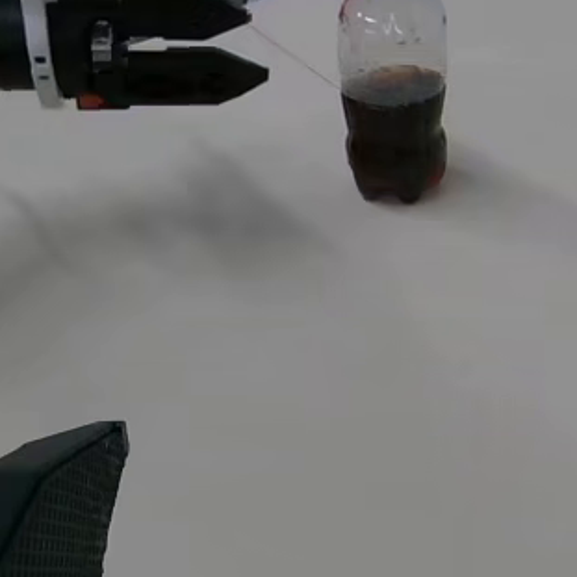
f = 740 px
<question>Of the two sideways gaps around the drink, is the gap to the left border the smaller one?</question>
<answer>no</answer>
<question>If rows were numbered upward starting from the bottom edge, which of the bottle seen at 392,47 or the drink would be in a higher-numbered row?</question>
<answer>the bottle</answer>
